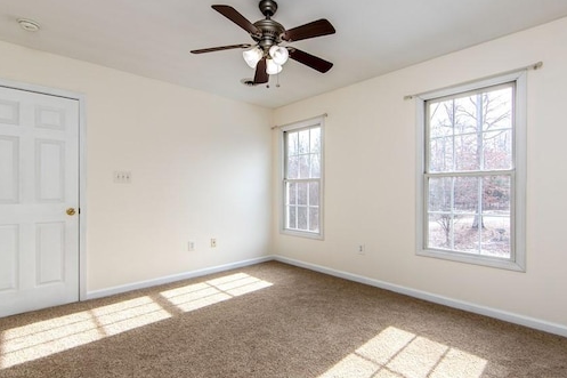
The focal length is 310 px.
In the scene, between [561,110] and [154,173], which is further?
[154,173]

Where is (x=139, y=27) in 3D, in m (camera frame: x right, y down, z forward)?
(-1.17, -1.33, 2.62)

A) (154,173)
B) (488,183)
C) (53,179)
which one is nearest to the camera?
(488,183)

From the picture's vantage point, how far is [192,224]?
13.6ft

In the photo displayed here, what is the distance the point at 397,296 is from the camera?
3239mm

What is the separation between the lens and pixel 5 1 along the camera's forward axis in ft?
7.69

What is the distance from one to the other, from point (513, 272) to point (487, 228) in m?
0.41

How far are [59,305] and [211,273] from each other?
5.28ft

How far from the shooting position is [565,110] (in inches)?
88.1

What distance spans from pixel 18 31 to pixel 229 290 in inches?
121

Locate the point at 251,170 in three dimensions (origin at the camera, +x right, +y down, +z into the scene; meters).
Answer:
(-0.47, -0.28, 4.76)

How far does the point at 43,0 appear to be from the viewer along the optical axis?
2.31 metres

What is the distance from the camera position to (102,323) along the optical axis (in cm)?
278

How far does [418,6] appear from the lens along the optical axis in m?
2.18

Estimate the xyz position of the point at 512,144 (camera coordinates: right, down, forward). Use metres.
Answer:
(2.02, -0.39, 2.56)

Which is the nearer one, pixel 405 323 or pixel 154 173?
pixel 405 323

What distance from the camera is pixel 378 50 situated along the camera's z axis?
290 centimetres

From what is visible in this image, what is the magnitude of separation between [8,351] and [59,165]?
65.2 inches

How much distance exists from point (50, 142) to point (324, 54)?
2814 millimetres

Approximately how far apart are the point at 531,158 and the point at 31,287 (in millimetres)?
4639

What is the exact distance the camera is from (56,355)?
2.27 meters

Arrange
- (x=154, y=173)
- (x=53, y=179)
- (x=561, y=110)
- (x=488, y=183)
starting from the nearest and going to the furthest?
(x=561, y=110)
(x=488, y=183)
(x=53, y=179)
(x=154, y=173)
